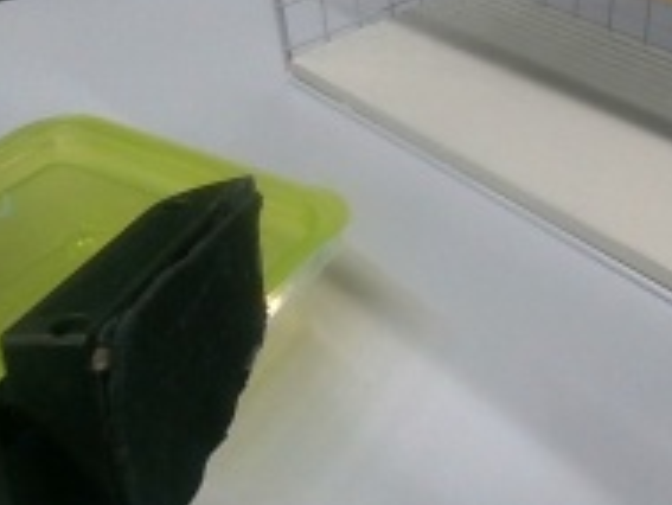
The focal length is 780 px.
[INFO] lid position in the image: [55, 225]
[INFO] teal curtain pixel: not visible
